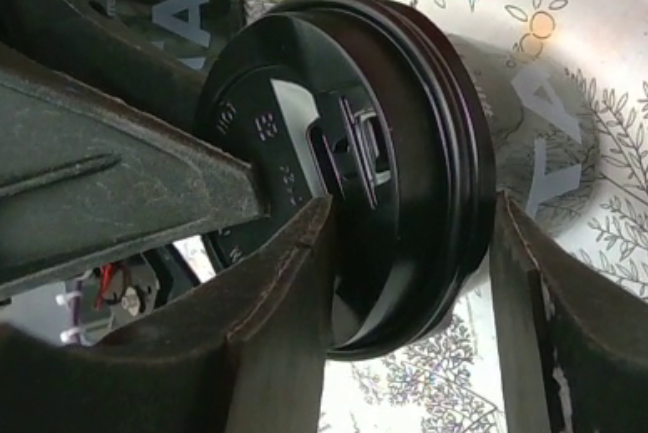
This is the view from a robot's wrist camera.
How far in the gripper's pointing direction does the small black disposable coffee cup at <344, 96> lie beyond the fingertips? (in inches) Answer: approximately 0.5 inches
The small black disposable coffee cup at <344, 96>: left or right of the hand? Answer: left
